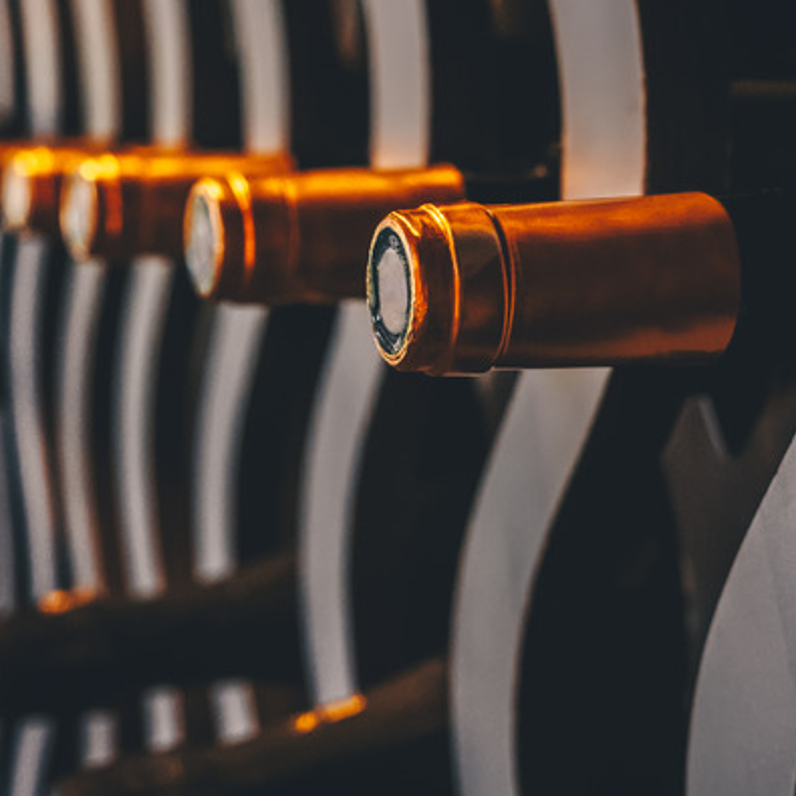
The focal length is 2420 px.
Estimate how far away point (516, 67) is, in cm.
67.8
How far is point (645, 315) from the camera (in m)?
0.471
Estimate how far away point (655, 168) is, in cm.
53.9
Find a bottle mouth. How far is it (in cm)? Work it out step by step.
Location: (389, 291)
Edges: (387, 222), (391, 359)
Size in pixels = sqrt((391 - 387)**2 + (359 - 222)**2) = 137 px
Actual size ~ 2.7 cm
Distance = focal length * actual size / size in pixels = 2420 * 2.7 / 137 = 47.7 cm
